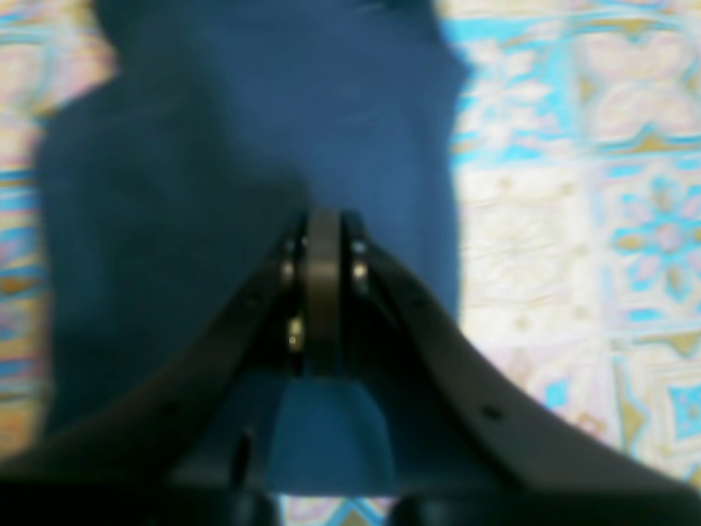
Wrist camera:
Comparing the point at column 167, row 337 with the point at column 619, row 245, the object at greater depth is the point at column 619, row 245.
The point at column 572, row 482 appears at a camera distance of 5 cm.
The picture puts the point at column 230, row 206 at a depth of 19 cm.
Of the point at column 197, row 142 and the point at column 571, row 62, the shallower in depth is the point at column 197, row 142.
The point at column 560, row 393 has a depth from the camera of 21 cm.
